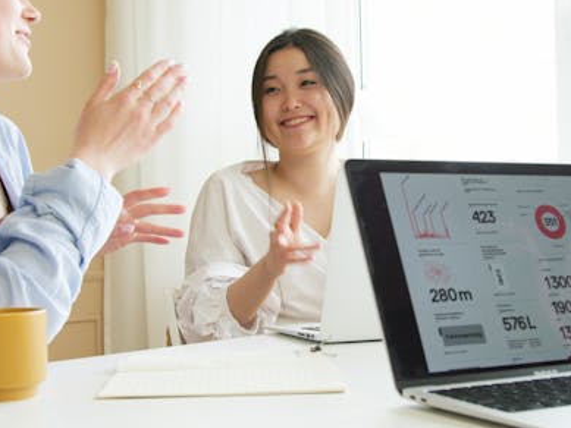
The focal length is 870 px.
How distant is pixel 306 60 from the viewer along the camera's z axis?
221 centimetres

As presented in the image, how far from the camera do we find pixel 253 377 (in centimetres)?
92

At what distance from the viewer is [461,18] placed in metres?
2.85

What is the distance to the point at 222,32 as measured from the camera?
310cm

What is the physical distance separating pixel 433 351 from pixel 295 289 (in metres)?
1.08

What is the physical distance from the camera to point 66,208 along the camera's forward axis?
3.82 feet

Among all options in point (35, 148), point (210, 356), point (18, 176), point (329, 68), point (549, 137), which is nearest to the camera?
point (210, 356)

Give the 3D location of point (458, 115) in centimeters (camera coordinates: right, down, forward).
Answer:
(57, -33, 284)

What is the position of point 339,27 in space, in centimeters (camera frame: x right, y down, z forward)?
(18, -63, 290)

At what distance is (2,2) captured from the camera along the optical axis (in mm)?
1422

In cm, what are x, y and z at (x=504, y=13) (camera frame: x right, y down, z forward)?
(70, -64, 277)

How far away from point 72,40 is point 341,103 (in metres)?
1.64

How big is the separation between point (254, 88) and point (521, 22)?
0.99 m

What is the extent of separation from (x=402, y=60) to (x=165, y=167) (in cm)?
95

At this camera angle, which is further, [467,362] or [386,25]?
[386,25]

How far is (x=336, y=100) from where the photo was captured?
87.4 inches

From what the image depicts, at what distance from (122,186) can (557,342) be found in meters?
2.72

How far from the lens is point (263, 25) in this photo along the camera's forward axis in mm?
3053

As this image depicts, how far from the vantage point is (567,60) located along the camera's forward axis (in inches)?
103

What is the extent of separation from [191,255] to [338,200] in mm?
871

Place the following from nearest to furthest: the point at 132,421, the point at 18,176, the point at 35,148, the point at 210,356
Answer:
the point at 132,421 < the point at 210,356 < the point at 18,176 < the point at 35,148

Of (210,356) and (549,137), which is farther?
(549,137)

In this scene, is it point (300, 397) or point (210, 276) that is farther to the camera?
point (210, 276)
